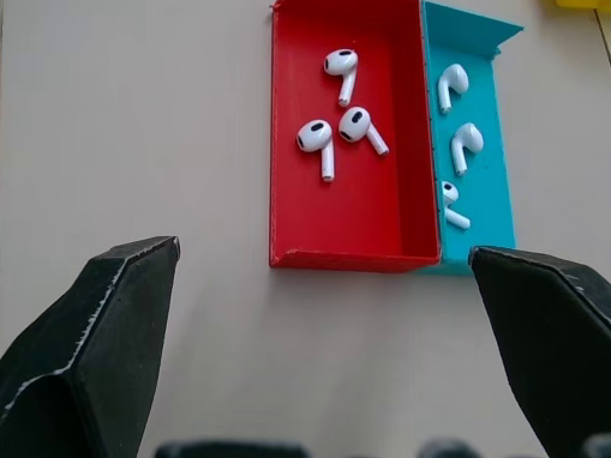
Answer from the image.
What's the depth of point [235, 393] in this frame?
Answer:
around 19.9 cm
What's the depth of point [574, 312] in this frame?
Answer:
around 7.0 cm
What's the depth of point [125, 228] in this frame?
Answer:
around 20.2 cm
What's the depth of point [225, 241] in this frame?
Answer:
around 21.5 cm
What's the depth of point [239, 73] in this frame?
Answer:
around 24.0 cm
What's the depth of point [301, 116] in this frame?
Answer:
around 24.3 cm
